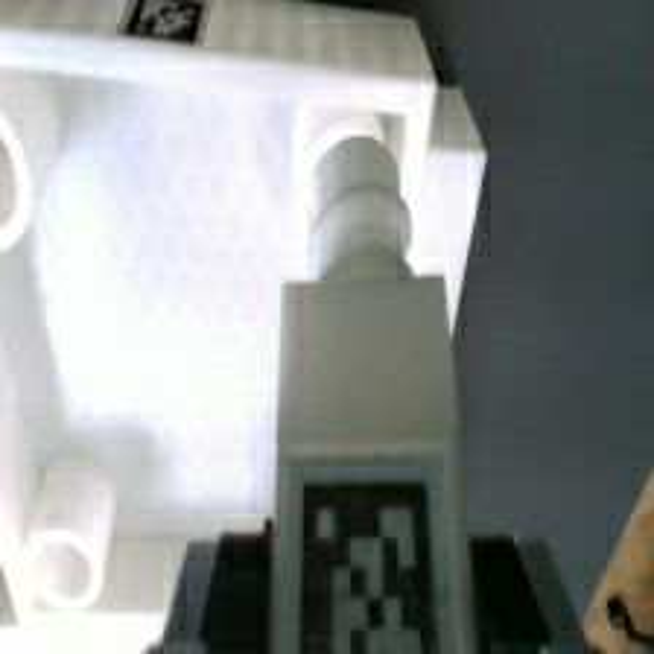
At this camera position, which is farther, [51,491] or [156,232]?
[51,491]

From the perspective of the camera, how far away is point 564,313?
0.220 meters

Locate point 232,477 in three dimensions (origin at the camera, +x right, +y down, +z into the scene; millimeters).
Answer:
(-51, 45, 235)

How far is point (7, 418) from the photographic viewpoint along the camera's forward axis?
0.207m

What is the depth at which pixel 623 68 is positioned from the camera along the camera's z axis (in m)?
0.179

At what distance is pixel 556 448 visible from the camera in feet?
0.833

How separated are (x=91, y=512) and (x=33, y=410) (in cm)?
3.7

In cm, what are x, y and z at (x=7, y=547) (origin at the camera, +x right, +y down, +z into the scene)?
(-14.2, 5.5, 20.1)

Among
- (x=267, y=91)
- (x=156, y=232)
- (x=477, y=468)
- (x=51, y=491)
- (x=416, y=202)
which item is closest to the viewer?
(x=267, y=91)

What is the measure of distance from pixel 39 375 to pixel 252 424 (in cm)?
9.3

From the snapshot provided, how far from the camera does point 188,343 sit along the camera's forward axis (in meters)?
0.205

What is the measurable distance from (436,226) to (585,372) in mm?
123

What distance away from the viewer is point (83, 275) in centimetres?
18.7

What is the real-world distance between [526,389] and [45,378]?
22.8 cm

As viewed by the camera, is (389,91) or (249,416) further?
(249,416)

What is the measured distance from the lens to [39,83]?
15.3 centimetres

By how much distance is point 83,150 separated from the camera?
0.168 metres

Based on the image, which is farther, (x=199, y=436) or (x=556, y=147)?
(x=199, y=436)

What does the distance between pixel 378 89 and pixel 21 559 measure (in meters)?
0.193

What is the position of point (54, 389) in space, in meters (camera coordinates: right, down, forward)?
(-0.123, 0.017, 0.206)

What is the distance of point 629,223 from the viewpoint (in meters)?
0.205

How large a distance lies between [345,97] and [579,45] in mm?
98

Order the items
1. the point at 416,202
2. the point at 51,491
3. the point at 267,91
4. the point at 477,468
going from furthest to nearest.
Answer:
the point at 477,468, the point at 51,491, the point at 416,202, the point at 267,91
